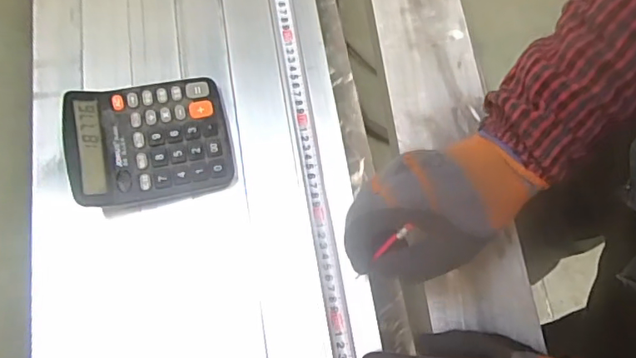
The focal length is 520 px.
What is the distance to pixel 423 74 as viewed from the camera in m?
0.547

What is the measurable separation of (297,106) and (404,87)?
0.117m

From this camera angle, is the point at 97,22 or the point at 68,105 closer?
the point at 68,105

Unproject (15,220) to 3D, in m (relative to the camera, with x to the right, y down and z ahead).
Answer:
(-0.863, 0.117, 1.469)

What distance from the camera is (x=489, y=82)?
1483 millimetres

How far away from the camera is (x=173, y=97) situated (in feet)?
1.659

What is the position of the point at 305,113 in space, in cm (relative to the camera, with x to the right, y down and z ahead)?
(-1.2, -6.6, 51.9)

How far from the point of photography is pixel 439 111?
534 mm

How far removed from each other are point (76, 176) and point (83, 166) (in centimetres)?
1.1

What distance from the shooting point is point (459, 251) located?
1.306 ft

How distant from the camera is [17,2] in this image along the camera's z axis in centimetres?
159.9

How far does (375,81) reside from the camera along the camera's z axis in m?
1.425

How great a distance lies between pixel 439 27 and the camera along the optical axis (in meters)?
0.564

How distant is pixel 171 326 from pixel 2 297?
1113mm

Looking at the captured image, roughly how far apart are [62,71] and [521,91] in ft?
1.465

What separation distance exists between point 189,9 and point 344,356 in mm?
394

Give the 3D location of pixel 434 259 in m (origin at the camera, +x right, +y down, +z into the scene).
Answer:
(0.091, 0.063, 0.402)

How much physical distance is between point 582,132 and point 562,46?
0.065 m

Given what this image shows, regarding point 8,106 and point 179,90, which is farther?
point 8,106

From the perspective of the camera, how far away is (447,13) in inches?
22.48

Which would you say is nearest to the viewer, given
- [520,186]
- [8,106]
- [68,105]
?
[520,186]

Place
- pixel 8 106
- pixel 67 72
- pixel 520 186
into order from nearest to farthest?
pixel 520 186 → pixel 67 72 → pixel 8 106

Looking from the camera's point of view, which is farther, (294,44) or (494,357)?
(294,44)
